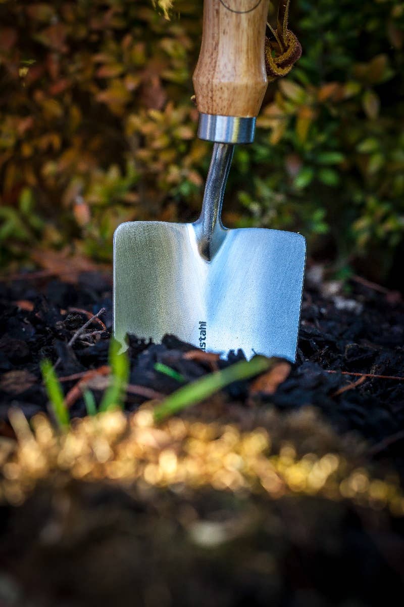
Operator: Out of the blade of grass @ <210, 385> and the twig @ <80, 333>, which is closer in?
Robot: The blade of grass
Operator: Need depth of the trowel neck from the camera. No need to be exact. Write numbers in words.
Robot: Thirty-nine centimetres
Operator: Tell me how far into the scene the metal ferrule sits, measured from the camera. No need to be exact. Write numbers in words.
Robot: Thirty-seven centimetres
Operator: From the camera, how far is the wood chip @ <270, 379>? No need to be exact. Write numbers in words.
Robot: Thirty-two centimetres
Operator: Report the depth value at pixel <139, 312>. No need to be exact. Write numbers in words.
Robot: Thirty-eight centimetres
